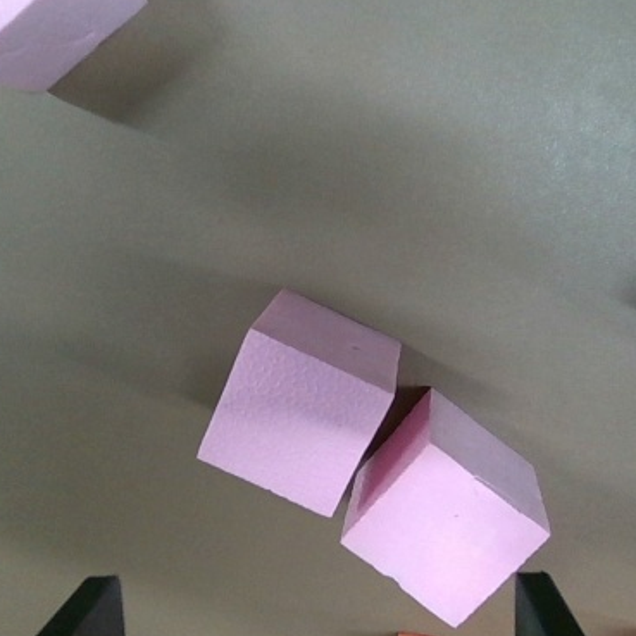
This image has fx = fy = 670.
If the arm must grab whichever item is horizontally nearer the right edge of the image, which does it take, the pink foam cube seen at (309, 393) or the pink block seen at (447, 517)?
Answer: The pink block
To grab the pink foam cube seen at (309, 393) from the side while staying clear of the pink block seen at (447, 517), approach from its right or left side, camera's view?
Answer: Left
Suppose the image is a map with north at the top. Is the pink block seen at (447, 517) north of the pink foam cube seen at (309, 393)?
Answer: No
